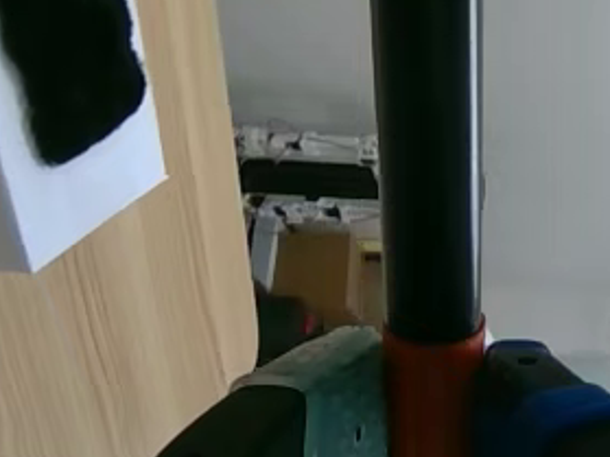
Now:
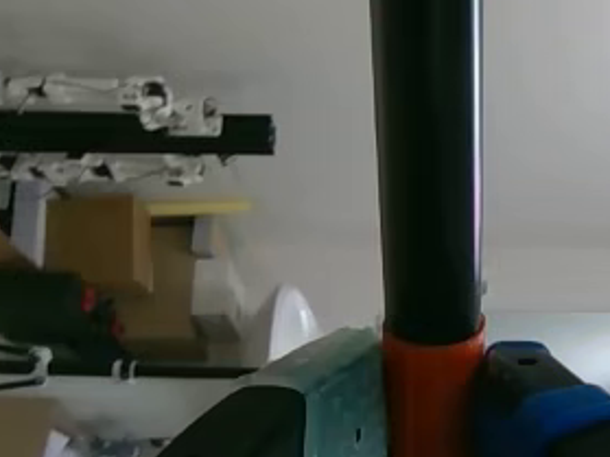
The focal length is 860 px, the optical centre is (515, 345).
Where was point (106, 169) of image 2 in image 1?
[336, 211]
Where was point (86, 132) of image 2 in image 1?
[322, 179]
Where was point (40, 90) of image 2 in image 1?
[296, 145]
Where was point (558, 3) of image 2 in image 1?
out of view
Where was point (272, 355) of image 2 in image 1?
hidden
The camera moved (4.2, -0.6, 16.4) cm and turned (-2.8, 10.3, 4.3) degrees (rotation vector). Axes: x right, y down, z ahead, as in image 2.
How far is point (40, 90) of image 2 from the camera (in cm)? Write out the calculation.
In image 1: (296, 145)
Lens distortion: too large to triangulate
Estimated depth ~ 157.5 cm
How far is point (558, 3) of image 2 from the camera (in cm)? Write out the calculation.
In image 1: out of view, so can't triangulate
Estimated depth ~ 158.5 cm
